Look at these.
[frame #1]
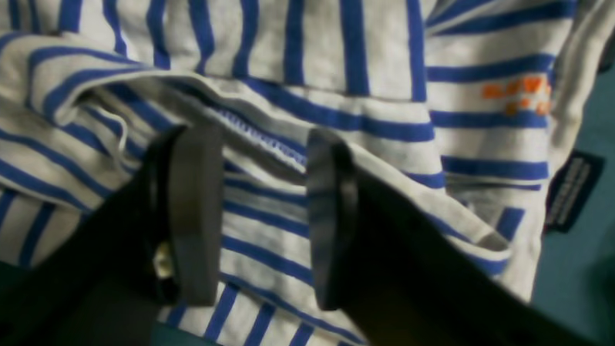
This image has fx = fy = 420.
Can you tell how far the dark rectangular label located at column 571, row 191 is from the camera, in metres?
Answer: 0.176 m.
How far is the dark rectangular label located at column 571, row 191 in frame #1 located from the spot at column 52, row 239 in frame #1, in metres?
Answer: 0.212 m.
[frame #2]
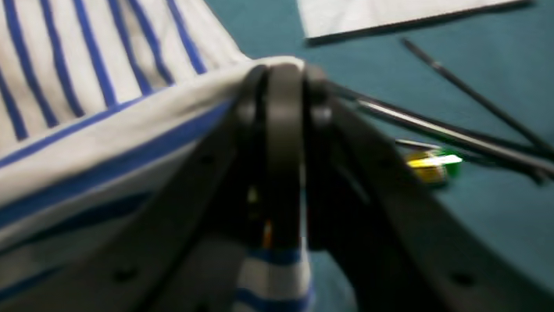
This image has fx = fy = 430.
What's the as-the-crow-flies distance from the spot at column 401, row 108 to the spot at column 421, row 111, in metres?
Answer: 0.010 m.
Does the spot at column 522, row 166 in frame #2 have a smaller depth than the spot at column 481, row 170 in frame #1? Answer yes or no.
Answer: No.
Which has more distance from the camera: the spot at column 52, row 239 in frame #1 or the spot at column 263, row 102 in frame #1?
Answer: The spot at column 52, row 239 in frame #1.
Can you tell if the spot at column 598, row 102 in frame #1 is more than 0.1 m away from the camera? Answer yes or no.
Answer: Yes.
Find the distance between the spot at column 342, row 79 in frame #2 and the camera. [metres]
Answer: 0.212 m.
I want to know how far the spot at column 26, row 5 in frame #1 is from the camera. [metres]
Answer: 0.142 m.
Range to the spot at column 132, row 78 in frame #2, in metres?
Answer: 0.217 m.
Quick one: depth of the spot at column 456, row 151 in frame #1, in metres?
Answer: 0.163 m.
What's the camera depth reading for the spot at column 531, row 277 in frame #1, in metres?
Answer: 0.168 m.
